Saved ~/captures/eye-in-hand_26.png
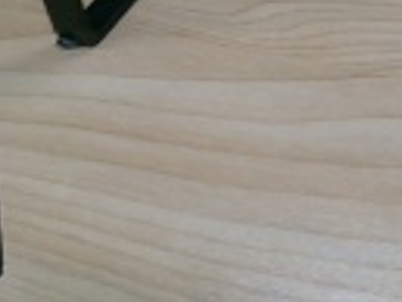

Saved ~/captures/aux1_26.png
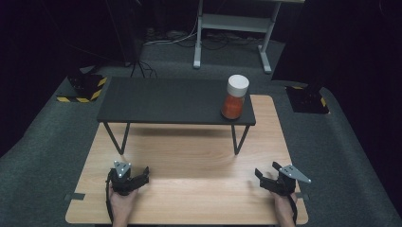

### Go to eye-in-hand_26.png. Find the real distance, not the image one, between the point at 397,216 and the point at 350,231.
1.1 centimeters

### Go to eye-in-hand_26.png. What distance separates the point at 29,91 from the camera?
18.5 centimeters

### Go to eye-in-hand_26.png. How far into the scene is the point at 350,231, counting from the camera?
14.1 centimeters

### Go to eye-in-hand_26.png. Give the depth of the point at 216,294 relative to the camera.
13.4 centimeters

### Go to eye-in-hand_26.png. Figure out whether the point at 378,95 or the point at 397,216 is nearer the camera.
The point at 397,216

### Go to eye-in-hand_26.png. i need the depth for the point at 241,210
14.8 centimeters

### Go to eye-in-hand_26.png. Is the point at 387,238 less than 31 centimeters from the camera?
Yes

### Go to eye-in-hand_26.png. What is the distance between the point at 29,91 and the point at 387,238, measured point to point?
10.2 centimeters

